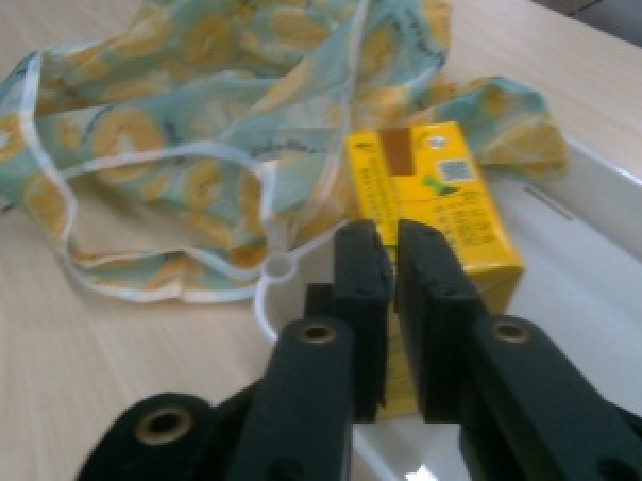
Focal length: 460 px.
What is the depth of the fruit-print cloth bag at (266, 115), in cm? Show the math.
Real size ~ 24.0 cm
Opposite edges: (27, 213), (447, 43)
Size in the image = sqrt((447 - 27)**2 + (213 - 43)**2) = 453 px
Depth = focal length * real size / size in the image = 460 * 24.0 / 453 = 24.4 cm
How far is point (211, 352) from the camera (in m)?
0.224
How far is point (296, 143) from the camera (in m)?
0.234
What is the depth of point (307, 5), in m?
0.306
